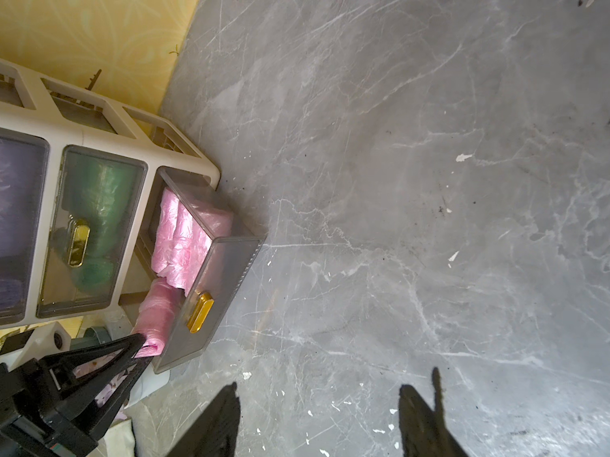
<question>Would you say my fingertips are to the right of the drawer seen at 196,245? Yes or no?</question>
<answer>yes</answer>
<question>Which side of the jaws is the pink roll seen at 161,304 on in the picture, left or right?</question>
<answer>left</answer>
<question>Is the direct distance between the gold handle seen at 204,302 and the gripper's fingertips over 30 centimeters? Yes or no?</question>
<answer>no</answer>
